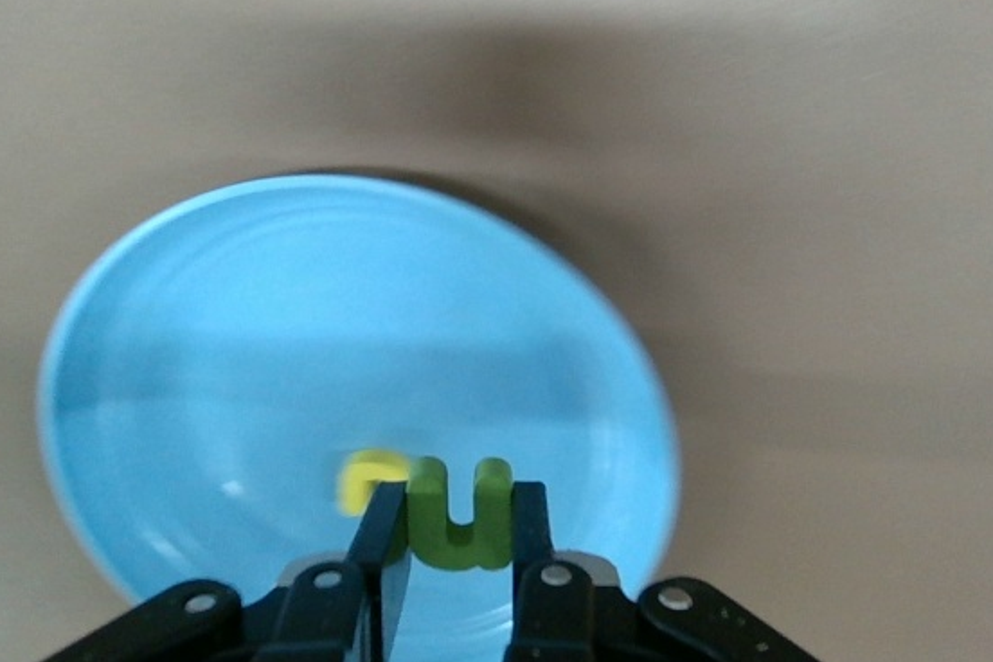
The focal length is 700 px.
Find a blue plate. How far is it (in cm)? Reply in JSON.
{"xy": [283, 326], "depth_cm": 21.9}
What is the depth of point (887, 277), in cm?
20.6
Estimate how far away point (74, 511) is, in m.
0.225
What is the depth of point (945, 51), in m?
0.183
